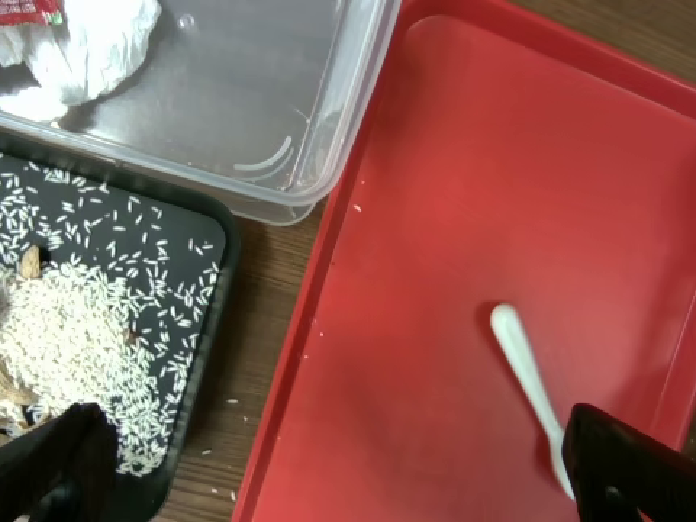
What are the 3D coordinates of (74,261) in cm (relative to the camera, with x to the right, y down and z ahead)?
(-15.8, 0.0, 26.8)

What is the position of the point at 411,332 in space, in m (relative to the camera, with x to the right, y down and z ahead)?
(0.041, 0.047, 0.311)

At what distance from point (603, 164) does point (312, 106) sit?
8.15 inches

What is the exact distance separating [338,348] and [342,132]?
0.500ft

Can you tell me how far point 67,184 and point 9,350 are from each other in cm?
9.9

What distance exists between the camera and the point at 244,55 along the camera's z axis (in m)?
0.28

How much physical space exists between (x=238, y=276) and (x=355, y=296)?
0.245 feet

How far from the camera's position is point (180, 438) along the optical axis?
254 mm

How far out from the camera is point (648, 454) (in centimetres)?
7.1

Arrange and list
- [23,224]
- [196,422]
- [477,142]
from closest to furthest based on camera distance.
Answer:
1. [23,224]
2. [196,422]
3. [477,142]

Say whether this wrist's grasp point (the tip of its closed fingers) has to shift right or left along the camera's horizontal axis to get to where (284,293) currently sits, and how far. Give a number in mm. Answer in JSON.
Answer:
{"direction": "left", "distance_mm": 37}

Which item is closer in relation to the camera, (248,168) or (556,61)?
(248,168)

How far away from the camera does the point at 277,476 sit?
0.983ft

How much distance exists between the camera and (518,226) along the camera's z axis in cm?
32.0

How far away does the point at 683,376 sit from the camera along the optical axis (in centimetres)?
34.6

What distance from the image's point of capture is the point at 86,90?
0.25 meters

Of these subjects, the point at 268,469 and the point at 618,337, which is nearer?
the point at 268,469

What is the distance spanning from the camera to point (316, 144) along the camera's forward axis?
28.2cm

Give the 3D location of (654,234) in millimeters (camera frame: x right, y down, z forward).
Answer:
(222, -19, 341)

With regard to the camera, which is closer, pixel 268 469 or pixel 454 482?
pixel 268 469

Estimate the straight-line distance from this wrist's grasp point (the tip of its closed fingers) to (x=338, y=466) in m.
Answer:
0.23

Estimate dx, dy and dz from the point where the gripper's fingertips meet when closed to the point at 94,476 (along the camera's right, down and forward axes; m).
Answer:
(-0.046, 0.007, -0.007)

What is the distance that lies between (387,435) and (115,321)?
0.19 m

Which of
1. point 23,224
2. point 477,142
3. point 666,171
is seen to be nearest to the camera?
point 23,224

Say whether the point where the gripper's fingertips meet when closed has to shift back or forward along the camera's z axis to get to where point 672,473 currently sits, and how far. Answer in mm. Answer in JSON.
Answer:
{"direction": "back", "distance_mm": 29}

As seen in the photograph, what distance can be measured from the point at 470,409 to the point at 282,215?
7.20 inches

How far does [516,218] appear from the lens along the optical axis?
0.32 meters
